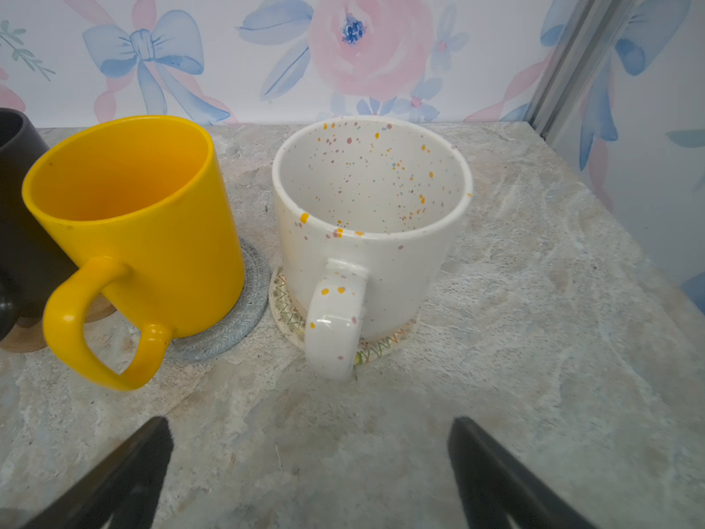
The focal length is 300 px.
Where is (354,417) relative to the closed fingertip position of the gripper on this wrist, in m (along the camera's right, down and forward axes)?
(0.015, 0.029, 0.073)

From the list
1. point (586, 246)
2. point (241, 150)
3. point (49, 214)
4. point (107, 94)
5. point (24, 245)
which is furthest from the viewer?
point (107, 94)

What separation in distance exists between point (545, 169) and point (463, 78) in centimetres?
15.7

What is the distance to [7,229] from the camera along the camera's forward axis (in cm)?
13.3

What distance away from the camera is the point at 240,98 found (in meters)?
0.383

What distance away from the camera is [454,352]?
0.648 feet

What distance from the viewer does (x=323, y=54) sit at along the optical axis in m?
0.362

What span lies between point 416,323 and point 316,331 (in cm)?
11.8

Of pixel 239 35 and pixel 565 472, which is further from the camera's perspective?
pixel 239 35

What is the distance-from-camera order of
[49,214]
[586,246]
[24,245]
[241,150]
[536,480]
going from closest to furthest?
[536,480] < [49,214] < [24,245] < [586,246] < [241,150]

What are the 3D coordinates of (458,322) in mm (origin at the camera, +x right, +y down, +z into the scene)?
(69, 37, 211)

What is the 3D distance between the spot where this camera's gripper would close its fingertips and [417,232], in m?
0.075

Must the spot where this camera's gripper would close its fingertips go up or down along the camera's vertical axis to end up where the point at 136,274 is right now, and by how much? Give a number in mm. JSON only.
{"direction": "up", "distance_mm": 46}

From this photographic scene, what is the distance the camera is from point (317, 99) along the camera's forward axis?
397 millimetres

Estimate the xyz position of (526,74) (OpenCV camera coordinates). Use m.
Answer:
(0.213, -0.224, 0.410)

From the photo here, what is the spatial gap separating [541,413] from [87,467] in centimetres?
24.3

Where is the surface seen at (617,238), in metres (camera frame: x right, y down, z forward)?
(0.213, -0.020, 0.278)

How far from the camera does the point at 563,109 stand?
1.351 feet

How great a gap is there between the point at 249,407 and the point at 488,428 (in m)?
0.131

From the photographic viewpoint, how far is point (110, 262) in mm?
108

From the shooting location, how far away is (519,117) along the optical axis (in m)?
0.448

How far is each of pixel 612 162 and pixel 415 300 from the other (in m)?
0.344

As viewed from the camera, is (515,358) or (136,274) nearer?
(136,274)

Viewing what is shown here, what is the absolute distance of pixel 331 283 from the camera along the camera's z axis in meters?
0.104

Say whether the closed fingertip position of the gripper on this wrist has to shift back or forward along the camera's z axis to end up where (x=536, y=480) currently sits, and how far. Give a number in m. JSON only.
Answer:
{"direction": "back", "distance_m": 0.021}

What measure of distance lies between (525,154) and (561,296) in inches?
7.24
